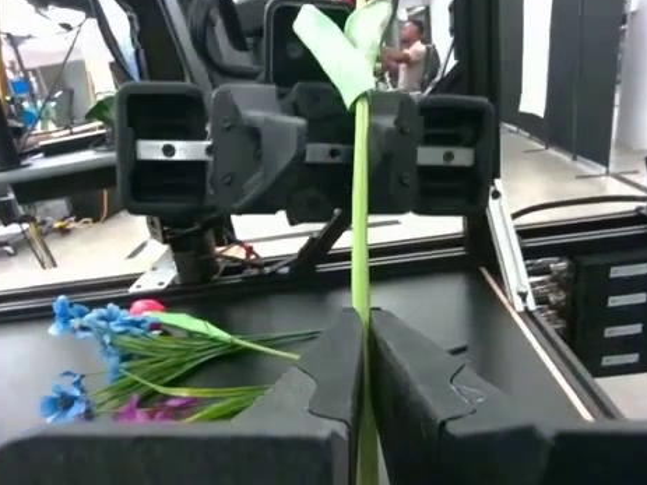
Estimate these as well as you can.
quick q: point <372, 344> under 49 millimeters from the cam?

No.

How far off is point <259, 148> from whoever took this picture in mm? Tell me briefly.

Somewhere near 197 millimeters.

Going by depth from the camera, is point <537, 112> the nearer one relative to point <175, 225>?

No.

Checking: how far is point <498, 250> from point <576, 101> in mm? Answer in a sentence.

They're about 3754 millimeters apart.

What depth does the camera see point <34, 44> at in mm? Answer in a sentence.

That's 4517 millimeters.

